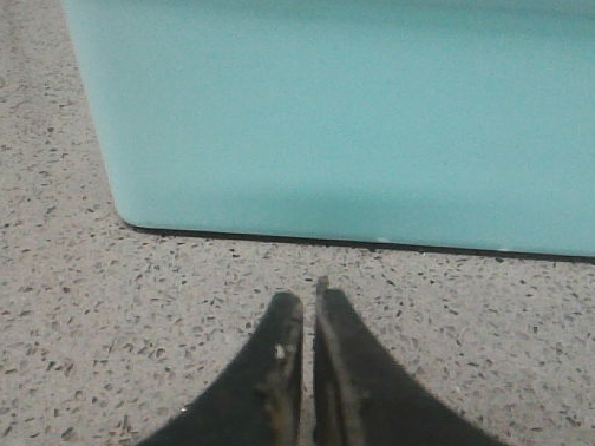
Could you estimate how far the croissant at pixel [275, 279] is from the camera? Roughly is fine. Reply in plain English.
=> I don't see a croissant.
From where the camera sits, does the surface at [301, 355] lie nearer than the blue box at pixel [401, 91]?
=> Yes.
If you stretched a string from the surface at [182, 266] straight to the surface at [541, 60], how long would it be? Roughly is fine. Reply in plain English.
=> approx 125 millimetres
